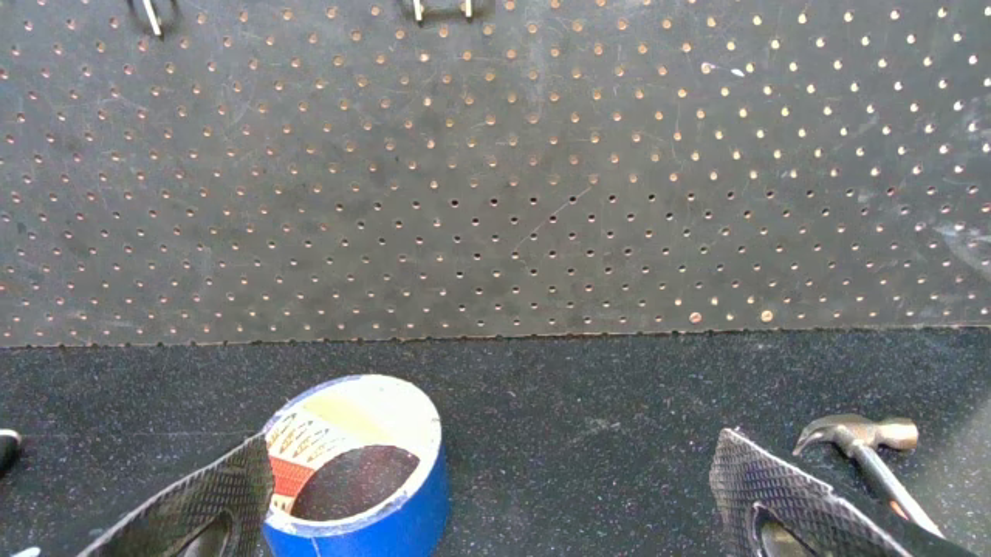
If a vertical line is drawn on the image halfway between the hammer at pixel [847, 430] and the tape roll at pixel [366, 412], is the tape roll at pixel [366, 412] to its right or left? left
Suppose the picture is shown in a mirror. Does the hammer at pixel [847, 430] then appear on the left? yes
